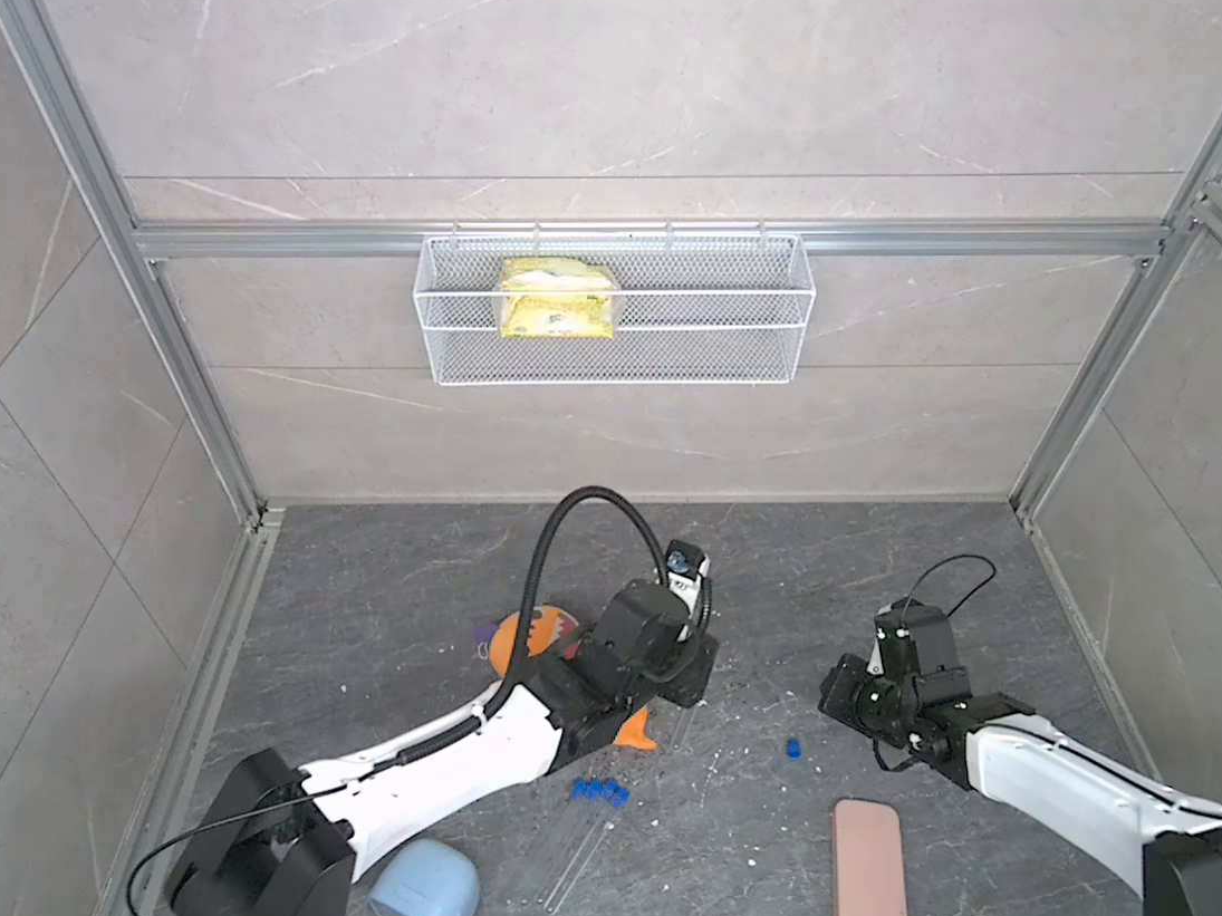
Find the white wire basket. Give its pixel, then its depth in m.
(748, 318), 0.903 m
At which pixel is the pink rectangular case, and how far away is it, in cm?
(867, 848), 87.1 cm
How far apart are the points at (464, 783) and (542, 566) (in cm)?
18.1
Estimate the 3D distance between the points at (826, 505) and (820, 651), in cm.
26.6
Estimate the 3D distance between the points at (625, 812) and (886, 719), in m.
0.317
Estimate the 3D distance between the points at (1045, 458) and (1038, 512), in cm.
10.8
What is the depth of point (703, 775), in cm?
95.5
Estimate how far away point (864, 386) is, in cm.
111.3
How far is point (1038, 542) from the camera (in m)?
1.257
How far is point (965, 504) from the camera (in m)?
1.241
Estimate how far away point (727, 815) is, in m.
0.924
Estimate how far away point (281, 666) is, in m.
1.057
